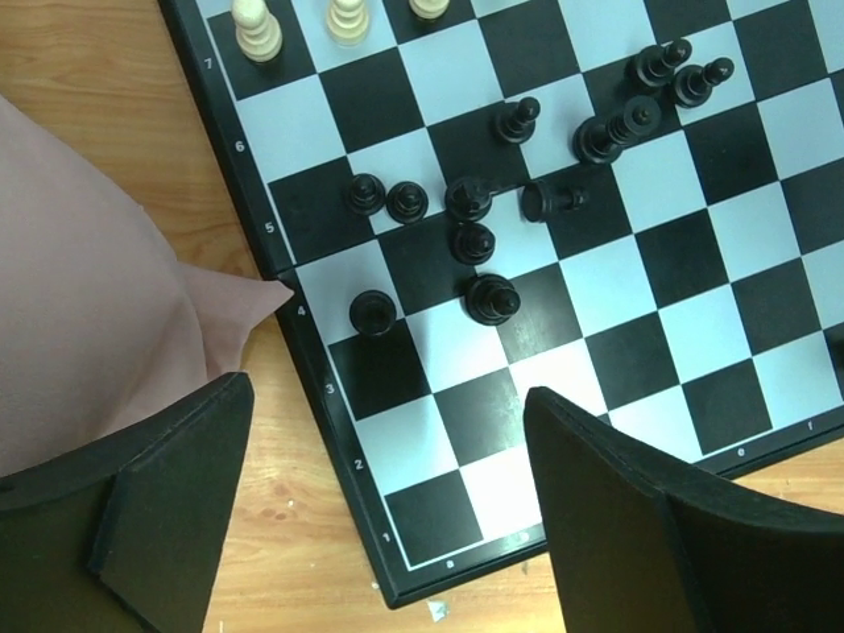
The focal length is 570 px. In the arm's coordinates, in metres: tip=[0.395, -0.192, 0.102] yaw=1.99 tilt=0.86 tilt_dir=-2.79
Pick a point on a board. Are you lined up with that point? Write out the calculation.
Board: pixel (700, 286)
Where the gripper would land if lowered vertically: (374, 368)
Gap right in the picture ≈ 0.130 m
Gap up in the picture ≈ 0.033 m
Picture right, in the arm's axes = (cos(yaw), sin(yaw)) = (cos(1.99), sin(1.99)) = (-0.407, 0.913)
Picture up, in the arm's axes = (-sin(yaw), cos(yaw)) = (-0.913, -0.407)
Move = gap right * picture right + gap up * picture up = 0.130 * (-0.407, 0.913) + 0.033 * (-0.913, -0.407) = (-0.083, 0.105) m
Goal = tip + move = (0.395, -0.192) + (-0.083, 0.105) = (0.312, -0.087) m
Length of the move = sqrt((-0.083)^2 + 0.105^2) = 0.134 m
Lined up (within 0.02 m)? 0.134 >= 0.02, so no
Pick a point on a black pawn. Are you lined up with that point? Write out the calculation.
Black pawn: pixel (514, 119)
Where the gripper would land if lowered vertically: (374, 368)
Gap right in the picture ≈ 0.048 m
Gap up in the picture ≈ 0.091 m
Picture right, in the arm's axes = (cos(yaw), sin(yaw)) = (cos(1.99), sin(1.99)) = (-0.407, 0.913)
Picture up, in the arm's axes = (-sin(yaw), cos(yaw)) = (-0.913, -0.407)
Move = gap right * picture right + gap up * picture up = 0.048 * (-0.407, 0.913) + 0.091 * (-0.913, -0.407) = (-0.103, 0.007) m
Goal = tip + move = (0.395, -0.192) + (-0.103, 0.007) = (0.292, -0.185) m
Length of the move = sqrt((-0.103)^2 + 0.007^2) = 0.103 m
Lined up (within 0.02 m)? 0.103 >= 0.02, so no
